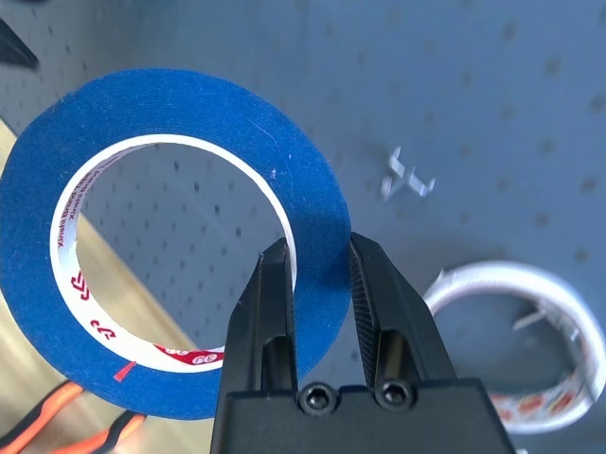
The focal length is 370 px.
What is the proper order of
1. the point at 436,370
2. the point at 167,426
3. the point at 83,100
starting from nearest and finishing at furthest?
1. the point at 436,370
2. the point at 83,100
3. the point at 167,426

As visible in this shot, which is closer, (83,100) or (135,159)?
(83,100)

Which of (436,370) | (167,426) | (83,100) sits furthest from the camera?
(167,426)

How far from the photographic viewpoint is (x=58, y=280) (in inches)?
5.38

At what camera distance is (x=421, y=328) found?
0.277 ft

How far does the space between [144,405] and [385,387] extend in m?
0.12

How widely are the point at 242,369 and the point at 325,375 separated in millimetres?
257

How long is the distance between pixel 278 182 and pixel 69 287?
9.0 cm

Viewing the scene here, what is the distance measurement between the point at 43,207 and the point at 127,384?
0.07 metres

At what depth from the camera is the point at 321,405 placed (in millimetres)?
64

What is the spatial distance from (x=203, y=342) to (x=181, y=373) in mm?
244

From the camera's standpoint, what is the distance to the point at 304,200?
0.422 feet

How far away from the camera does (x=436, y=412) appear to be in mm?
61

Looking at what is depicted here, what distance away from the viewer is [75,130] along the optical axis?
4.80 inches

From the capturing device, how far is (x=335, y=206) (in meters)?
0.13

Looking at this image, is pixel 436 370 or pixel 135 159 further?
pixel 135 159

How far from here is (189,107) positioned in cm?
12.2

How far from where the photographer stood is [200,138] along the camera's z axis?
125mm

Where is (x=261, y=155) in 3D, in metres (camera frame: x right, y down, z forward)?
(-0.013, -0.024, 0.127)

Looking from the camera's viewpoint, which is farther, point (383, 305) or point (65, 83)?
point (65, 83)

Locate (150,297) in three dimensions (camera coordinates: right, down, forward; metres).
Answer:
(-0.157, 0.075, 0.393)

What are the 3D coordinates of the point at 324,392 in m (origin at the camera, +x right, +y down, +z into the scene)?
(0.004, 0.029, 0.064)

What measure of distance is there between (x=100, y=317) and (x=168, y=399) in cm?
4.3
